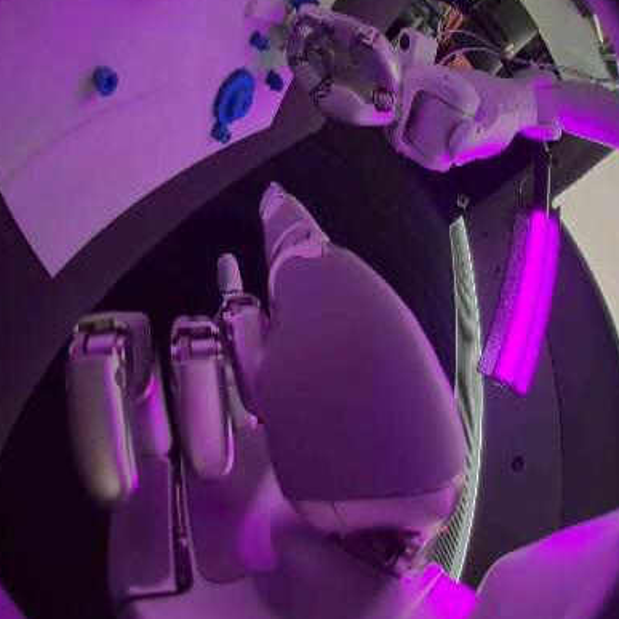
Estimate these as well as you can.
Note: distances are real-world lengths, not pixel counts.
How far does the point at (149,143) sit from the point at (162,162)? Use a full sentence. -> The Euclidean distance from the point at (162,162) to the point at (149,143) measures 3.8 cm.
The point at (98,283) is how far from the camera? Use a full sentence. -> The distance from the camera to the point at (98,283) is 19.6 cm.
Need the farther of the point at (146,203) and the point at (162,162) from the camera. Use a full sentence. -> Out of the point at (146,203) and the point at (162,162), the one further from the camera is the point at (146,203).
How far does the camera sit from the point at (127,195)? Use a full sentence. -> Measured from the camera, the point at (127,195) is 16.0 cm away.
